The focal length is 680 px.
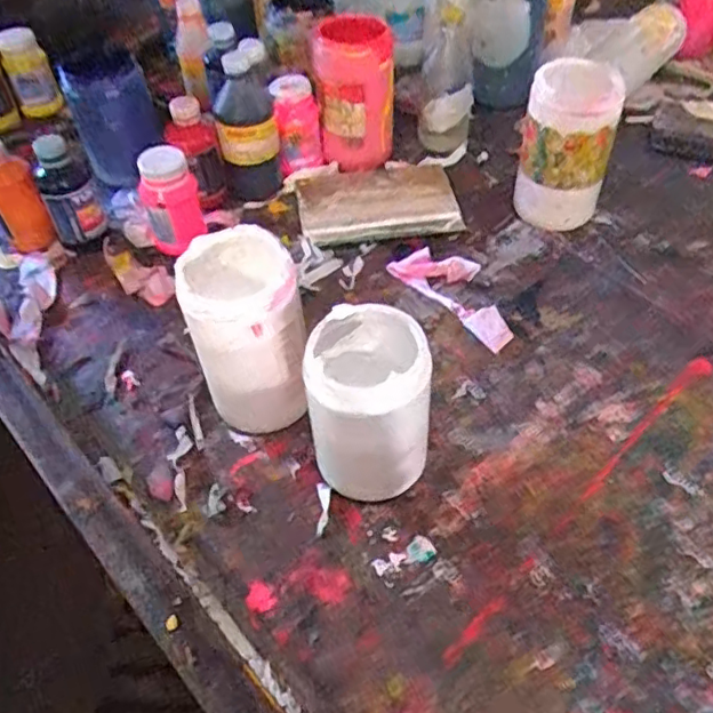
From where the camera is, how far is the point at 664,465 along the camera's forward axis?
1.911 feet

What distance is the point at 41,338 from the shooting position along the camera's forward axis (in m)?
0.73

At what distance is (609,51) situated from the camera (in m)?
0.87

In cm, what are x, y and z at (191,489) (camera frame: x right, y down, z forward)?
(-14.3, 11.5, 58.8)

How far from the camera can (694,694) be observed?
1.525 feet

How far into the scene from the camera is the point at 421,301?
721 mm

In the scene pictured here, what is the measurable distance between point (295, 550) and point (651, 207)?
23.00 inches

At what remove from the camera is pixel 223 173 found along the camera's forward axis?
2.596 ft

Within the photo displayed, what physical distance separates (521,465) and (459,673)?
7.21 inches

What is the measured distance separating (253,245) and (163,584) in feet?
0.92

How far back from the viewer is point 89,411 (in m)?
0.67

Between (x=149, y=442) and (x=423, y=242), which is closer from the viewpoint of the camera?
(x=149, y=442)

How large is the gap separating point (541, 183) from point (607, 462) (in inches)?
13.00

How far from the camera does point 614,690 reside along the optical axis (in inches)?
18.50

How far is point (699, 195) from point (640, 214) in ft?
0.27

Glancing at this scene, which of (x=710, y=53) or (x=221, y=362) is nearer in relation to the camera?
(x=221, y=362)

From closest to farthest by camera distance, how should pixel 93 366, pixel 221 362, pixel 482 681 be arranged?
pixel 482 681 → pixel 221 362 → pixel 93 366

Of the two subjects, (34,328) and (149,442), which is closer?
(149,442)

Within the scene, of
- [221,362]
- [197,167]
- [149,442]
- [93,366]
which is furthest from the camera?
[197,167]

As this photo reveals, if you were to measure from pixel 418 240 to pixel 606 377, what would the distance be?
0.26 meters

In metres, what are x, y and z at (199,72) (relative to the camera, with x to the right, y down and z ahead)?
(-0.219, -0.395, 0.947)

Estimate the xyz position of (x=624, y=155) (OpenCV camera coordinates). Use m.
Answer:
(0.333, -0.249, 0.846)

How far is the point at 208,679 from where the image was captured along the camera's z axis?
0.49m
